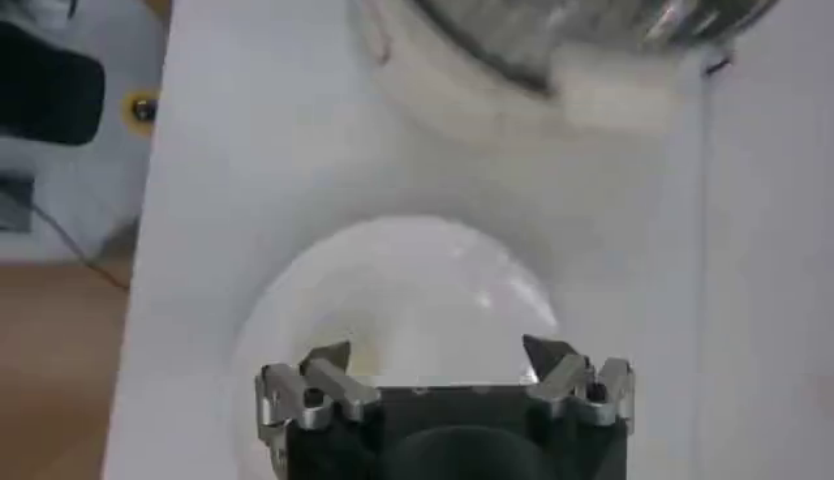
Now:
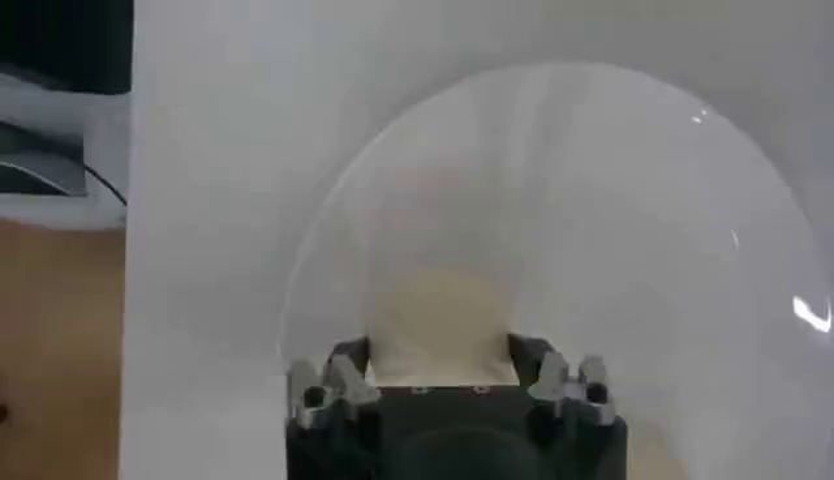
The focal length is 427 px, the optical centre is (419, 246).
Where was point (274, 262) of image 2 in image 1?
[229, 326]
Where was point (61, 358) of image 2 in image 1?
out of view
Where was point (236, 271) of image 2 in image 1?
[203, 331]
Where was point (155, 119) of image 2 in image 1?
[158, 231]
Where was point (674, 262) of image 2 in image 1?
[481, 336]
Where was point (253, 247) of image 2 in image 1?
[216, 316]
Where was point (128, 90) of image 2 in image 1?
[87, 144]
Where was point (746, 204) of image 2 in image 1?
[521, 303]
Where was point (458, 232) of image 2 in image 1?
[347, 313]
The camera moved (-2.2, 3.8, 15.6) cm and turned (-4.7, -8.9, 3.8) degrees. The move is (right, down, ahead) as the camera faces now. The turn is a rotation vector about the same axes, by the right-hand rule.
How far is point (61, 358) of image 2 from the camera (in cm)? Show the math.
Same point in image 1: out of view, so can't triangulate
Estimated depth ≈ 89.8 cm
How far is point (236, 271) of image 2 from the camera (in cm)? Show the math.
Same point in image 1: (203, 331)
Lens distortion: small
With the camera's turn undone = (203, 331) rotated by (4.7, 8.9, -3.8) degrees = (287, 302)
Disparity in x = 287 - 236 = 51 px
Pixels from centre = 287 - 419 = -132 px
Depth = (focal length × move right - pixels from centre × move ahead) / disparity = (427 × (-2.2) - (-132) × 15.6) / 51 = (-939.4 - (-2059.2)) / 51 = 1119.8 / 51 = 22.0 cm
